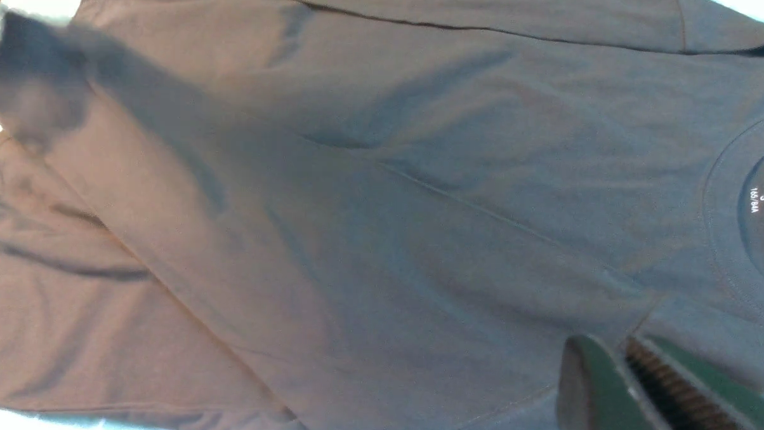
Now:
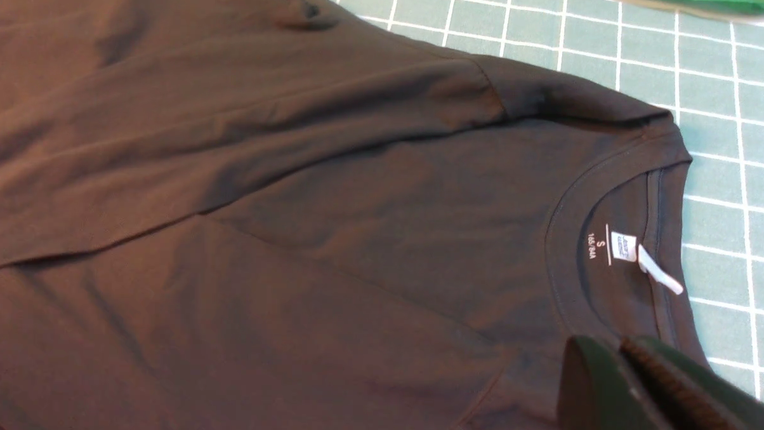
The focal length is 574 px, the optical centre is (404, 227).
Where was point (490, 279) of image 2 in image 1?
[641, 226]
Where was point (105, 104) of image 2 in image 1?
[288, 61]
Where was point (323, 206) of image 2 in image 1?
[475, 151]
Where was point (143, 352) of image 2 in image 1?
[313, 267]
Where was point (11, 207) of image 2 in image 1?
[210, 143]
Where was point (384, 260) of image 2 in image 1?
[533, 202]
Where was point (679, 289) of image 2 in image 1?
out of view
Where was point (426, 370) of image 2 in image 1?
[572, 306]
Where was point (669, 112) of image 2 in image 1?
out of view
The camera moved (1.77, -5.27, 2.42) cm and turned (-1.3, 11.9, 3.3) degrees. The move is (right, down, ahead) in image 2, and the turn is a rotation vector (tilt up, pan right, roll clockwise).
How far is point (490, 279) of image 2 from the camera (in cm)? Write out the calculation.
Same point in image 1: (641, 226)
Lens distortion: small
Corrected for the turn = (641, 226) rotated by (1.3, -11.9, -3.3) degrees = (510, 204)
Disparity in y = 204 − 279 = -75 px
Pixels from centre = 204 − 227 = -23 px
Depth = (focal length × move down − pixels from centre × move ahead) / disparity = (574 × (-5.27) − (-23) × 2.42) / (-75) = (-3024.98 − (-55.66)) / (-75) = -2969.32 / (-75) = 39.6 cm
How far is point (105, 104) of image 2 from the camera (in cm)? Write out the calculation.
Same point in image 1: (288, 61)
Lens distortion: small
Corrected for the turn = (288, 61) rotated by (1.3, -11.9, -3.3) degrees = (144, 46)
Disparity in y = 46 − 104 = -58 px
Pixels from centre = 46 − 227 = -181 px
Depth = (focal length × move down − pixels from centre × move ahead) / disparity = (574 × (-5.27) − (-181) × 2.42) / (-58) = (-3024.98 − (-438.02)) / (-58) = -2586.96 / (-58) = 44.6 cm
